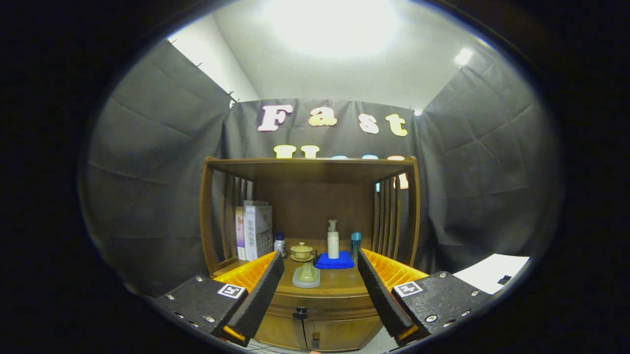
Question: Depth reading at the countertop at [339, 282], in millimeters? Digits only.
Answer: 374

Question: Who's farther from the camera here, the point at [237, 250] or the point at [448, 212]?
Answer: point at [448, 212]

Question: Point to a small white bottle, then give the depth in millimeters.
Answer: [280, 243], 525 mm

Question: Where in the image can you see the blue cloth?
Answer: [335, 261]

